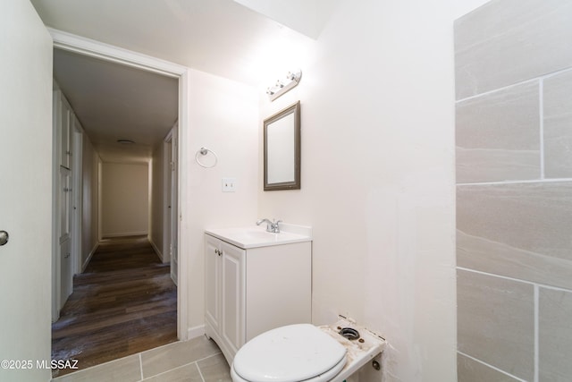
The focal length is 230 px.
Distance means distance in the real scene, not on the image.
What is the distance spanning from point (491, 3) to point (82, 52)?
2170 mm

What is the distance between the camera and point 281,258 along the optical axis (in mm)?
1382

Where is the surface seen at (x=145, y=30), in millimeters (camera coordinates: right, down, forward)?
(-873, -993, 1410)

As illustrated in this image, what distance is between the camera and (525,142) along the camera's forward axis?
69 centimetres

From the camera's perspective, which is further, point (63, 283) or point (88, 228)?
point (88, 228)

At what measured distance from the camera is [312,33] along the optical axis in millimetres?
1455

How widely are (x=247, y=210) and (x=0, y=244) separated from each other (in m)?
1.42

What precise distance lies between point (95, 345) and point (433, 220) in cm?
236

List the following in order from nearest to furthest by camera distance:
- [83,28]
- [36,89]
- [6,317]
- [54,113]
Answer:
1. [6,317]
2. [36,89]
3. [83,28]
4. [54,113]

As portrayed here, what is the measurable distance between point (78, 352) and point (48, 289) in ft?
2.10

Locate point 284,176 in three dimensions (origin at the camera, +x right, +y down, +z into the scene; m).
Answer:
(-0.01, -0.11, 1.75)

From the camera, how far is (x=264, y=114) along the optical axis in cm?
202

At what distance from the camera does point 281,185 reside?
177cm

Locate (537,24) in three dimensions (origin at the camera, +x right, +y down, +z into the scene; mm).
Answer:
(732, -484, 661)

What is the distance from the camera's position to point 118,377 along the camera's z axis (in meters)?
1.36

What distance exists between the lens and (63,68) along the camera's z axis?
189cm

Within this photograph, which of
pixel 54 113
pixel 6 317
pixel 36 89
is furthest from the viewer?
pixel 54 113

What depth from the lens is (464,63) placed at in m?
0.81

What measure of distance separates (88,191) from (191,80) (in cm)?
349

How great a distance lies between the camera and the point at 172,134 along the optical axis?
3.26 meters

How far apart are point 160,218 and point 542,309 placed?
484 centimetres

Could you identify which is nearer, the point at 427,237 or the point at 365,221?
the point at 427,237
